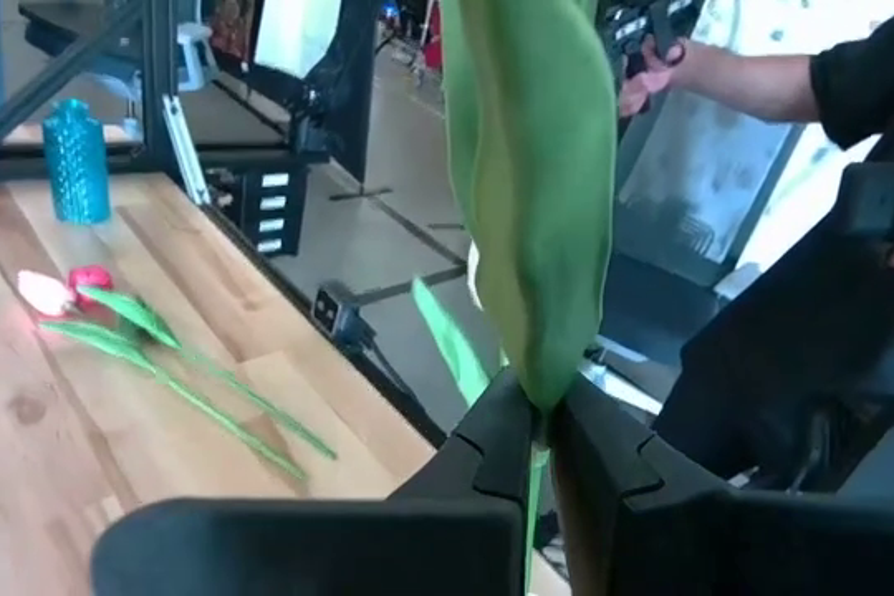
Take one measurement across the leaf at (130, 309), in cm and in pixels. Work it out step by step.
Physical span ~ 9.6 cm
Opposite edges: (93, 286), (177, 337)
Span in the image = sqrt((177 - 93)**2 + (337 - 286)**2) = 98 px
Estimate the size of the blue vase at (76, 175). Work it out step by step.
Physical span ~ 13.9 cm
Opposite edges: (70, 99), (81, 225)
Span in the image = sqrt((81 - 70)**2 + (225 - 99)**2) = 126 px
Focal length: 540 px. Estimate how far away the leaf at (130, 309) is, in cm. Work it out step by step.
Depth = focal length * physical span / span in the image = 540 * 9.6 / 98 = 52.9 cm
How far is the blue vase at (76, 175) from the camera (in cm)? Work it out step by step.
Depth = focal length * physical span / span in the image = 540 * 13.9 / 126 = 59.6 cm
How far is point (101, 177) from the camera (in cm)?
62.2
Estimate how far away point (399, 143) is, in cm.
374.6
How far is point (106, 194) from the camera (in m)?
0.636
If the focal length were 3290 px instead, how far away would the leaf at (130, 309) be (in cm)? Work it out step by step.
Depth = focal length * physical span / span in the image = 3290 * 9.6 / 98 = 322.3 cm
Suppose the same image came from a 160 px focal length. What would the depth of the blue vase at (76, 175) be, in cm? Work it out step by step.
Depth = focal length * physical span / span in the image = 160 * 13.9 / 126 = 17.7 cm
